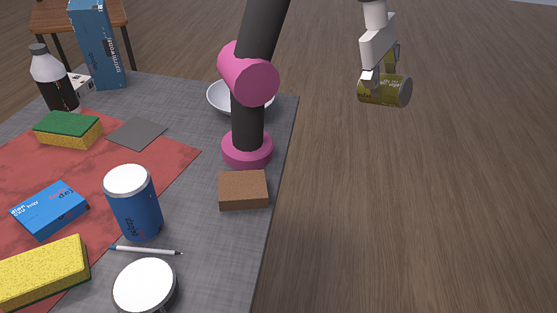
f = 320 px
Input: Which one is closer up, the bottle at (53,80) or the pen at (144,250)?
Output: the pen
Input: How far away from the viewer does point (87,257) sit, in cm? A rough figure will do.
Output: 49 cm
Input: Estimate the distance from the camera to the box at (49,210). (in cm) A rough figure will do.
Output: 52 cm
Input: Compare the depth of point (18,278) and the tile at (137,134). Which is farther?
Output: the tile at (137,134)
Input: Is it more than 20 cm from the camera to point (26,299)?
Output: yes
